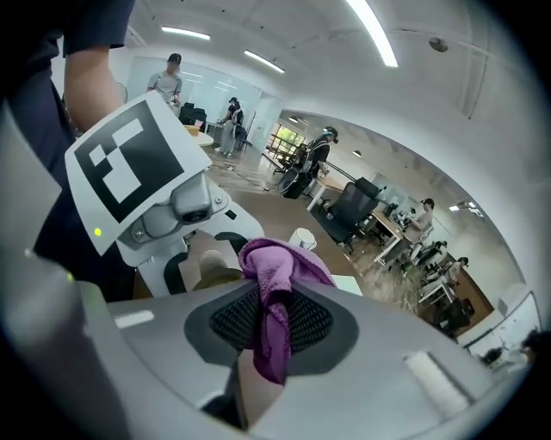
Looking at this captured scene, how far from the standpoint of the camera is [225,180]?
2.389 m

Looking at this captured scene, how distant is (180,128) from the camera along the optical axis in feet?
0.200

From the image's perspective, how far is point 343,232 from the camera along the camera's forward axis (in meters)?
1.626

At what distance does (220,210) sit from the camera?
11.1 centimetres

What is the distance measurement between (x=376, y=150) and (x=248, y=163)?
14.443 ft

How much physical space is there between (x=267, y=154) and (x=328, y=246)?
512.2 cm

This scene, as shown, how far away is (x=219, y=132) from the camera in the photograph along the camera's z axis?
3.625 meters

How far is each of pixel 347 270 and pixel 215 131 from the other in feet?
15.651

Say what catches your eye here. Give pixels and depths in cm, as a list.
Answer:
- purple cloth (275,265): 9.7 cm

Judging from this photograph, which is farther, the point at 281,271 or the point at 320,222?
the point at 320,222

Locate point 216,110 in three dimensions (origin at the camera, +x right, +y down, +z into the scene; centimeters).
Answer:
(-204.6, -355.9, 350.1)

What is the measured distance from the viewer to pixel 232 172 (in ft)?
9.157

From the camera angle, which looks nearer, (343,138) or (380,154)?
(380,154)

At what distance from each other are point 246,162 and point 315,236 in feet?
12.012

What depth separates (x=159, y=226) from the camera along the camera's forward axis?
75 millimetres

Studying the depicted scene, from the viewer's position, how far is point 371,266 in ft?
6.718

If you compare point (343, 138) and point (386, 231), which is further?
point (343, 138)

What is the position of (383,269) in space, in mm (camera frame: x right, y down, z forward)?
(2253, 1162, 2162)
